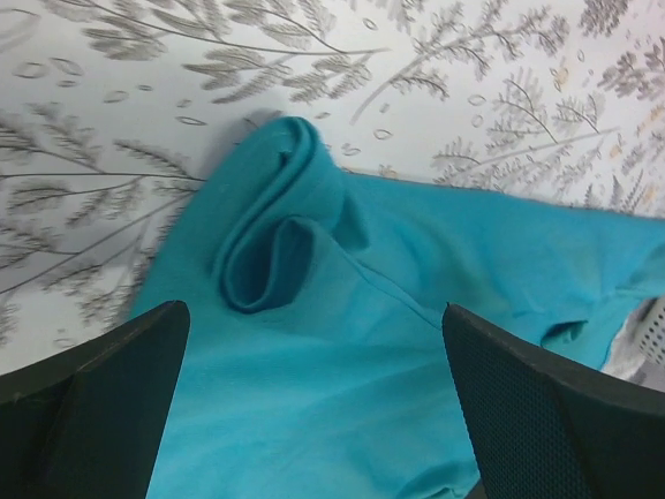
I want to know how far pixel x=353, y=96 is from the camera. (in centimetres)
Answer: approx. 17.6 centimetres
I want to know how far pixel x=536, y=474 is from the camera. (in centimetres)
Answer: approx. 8.5 centimetres
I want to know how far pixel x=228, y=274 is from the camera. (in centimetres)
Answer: approx. 17.9 centimetres
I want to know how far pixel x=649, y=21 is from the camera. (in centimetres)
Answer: approx. 26.2 centimetres
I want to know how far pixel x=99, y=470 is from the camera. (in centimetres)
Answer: approx. 8.8 centimetres
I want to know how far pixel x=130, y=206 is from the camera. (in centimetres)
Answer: approx. 14.9 centimetres
